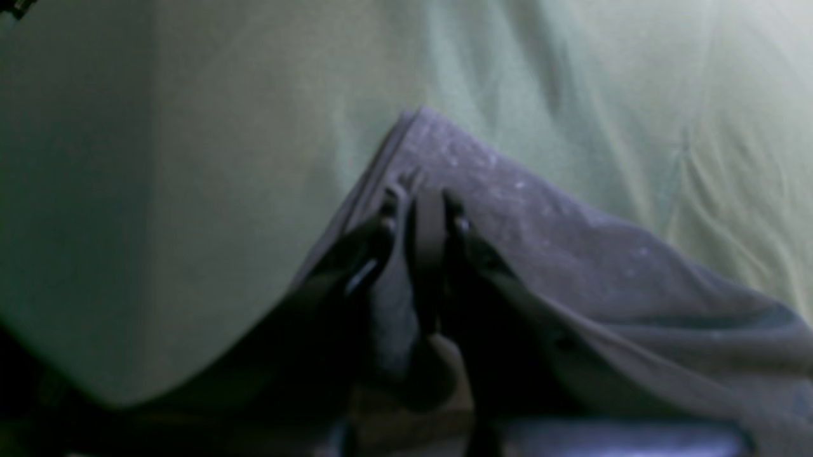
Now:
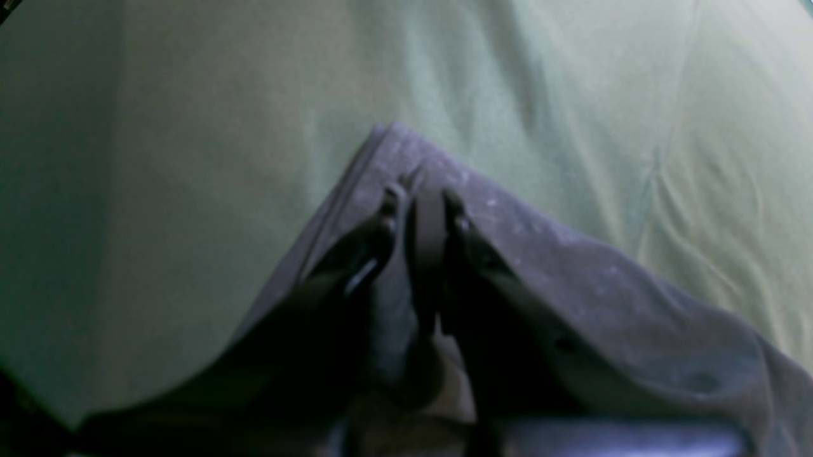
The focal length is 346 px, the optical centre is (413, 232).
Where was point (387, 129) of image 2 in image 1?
[415, 114]
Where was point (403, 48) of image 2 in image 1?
[427, 35]
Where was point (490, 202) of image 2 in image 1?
[518, 184]
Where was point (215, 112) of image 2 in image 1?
[248, 102]
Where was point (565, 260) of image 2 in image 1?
[595, 241]
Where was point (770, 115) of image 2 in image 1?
[799, 93]
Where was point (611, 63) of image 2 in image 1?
[636, 44]
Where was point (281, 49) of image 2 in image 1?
[309, 39]
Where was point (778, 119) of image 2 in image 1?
[807, 98]
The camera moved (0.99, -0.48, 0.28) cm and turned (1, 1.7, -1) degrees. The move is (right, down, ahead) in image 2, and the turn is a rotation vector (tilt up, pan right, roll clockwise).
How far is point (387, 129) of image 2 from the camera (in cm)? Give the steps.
Same point in image 1: (415, 114)
Lens distortion: small
With the camera's turn undone = (415, 114) rotated by (-1, -1.7, 1) degrees = (407, 121)
Parallax in x = 407 − 387 = 20 px
Pixels from centre = 407 − 413 = -6 px
Depth = (focal length × move right − pixels from centre × move ahead) / parallax = (346 × 0.99 − (-6) × 0.28) / 20 = (342.54 − (-1.68)) / 20 = 344.22 / 20 = 17.2 cm
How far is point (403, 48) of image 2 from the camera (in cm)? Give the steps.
Same point in image 1: (427, 35)
Lens distortion: small
With the camera's turn undone = (427, 35) rotated by (-1, -1.7, 1) degrees = (420, 43)
Parallax in x = 420 − 403 = 17 px
Pixels from centre = 420 − 413 = 7 px
Depth = (focal length × move right − pixels from centre × move ahead) / parallax = (346 × 0.99 − 7 × 0.28) / 17 = (342.54 − 1.96) / 17 = 340.58 / 17 = 20.0 cm
